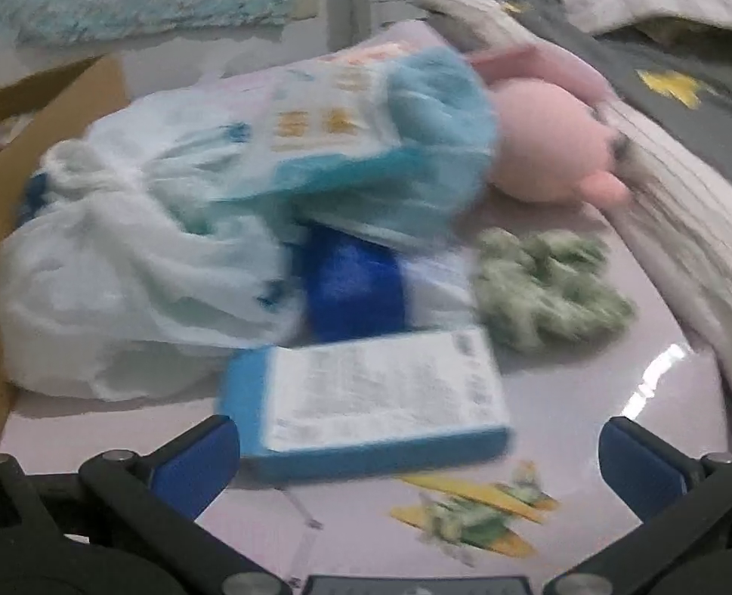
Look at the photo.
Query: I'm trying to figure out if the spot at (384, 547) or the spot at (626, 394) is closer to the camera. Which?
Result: the spot at (384, 547)
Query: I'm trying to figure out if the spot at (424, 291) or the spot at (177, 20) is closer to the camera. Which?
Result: the spot at (424, 291)
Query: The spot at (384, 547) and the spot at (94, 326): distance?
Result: around 18 cm
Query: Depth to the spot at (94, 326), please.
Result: around 28 cm
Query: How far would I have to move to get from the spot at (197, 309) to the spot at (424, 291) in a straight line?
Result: around 12 cm
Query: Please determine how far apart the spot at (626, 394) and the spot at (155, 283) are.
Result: around 25 cm
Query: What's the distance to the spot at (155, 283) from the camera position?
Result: around 28 cm
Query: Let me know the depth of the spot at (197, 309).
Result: around 29 cm
